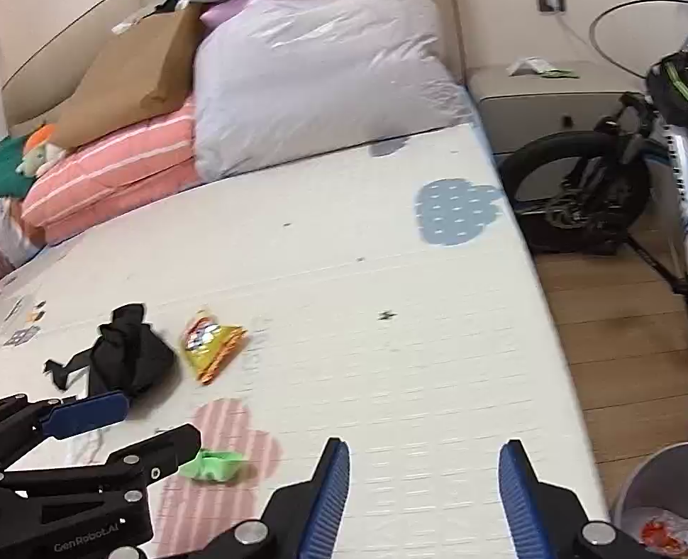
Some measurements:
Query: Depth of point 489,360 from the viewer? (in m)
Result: roughly 0.315 metres
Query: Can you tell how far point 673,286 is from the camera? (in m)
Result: roughly 0.586 metres
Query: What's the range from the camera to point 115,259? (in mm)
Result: roughly 728 millimetres
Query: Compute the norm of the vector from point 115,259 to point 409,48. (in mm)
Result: roughly 633 millimetres
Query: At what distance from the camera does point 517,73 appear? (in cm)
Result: roughly 108.0 centimetres
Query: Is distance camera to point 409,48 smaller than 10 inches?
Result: no
